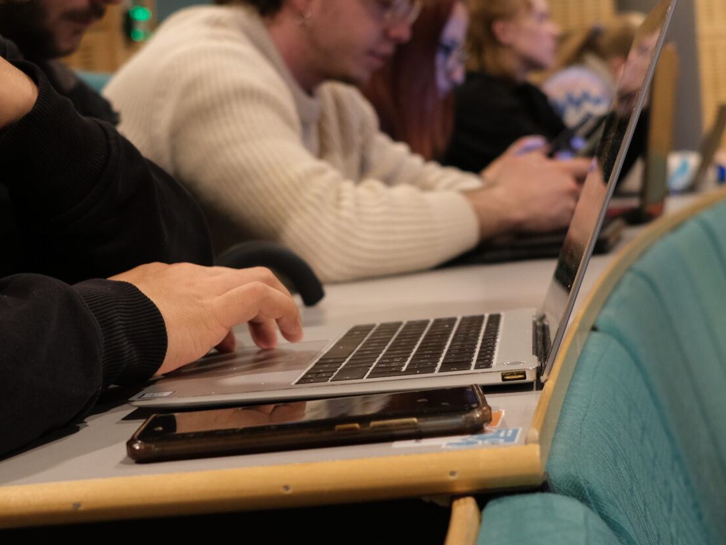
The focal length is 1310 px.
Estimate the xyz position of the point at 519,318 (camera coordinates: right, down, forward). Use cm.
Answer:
(15, 4, 127)

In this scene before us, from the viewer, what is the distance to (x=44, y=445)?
89 cm

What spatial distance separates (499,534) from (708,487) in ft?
2.53

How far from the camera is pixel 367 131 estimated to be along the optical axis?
2.64 metres

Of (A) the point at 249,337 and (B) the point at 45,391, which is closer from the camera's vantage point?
(B) the point at 45,391

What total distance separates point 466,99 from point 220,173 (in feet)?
7.51

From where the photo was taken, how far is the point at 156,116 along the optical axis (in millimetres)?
2033

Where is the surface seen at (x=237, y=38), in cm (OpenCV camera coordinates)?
(-21, -39, 215)

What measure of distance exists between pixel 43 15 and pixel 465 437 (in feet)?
4.68

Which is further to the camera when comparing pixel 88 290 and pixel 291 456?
pixel 88 290

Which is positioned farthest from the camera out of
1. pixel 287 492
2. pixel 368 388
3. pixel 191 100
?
pixel 191 100

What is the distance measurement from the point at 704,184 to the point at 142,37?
2.13 meters

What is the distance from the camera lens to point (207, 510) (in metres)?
0.76

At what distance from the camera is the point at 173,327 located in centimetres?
105

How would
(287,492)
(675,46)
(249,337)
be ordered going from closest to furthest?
(287,492), (249,337), (675,46)

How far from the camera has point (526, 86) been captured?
176 inches

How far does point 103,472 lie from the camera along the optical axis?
0.80 metres

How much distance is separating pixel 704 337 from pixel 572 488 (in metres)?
1.08

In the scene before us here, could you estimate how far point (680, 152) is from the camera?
209 inches

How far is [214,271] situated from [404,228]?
845 millimetres

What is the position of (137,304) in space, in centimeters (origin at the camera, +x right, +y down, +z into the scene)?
(-17, 2, 102)

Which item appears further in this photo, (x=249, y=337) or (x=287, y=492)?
(x=249, y=337)

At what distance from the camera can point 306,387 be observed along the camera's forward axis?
0.95 m
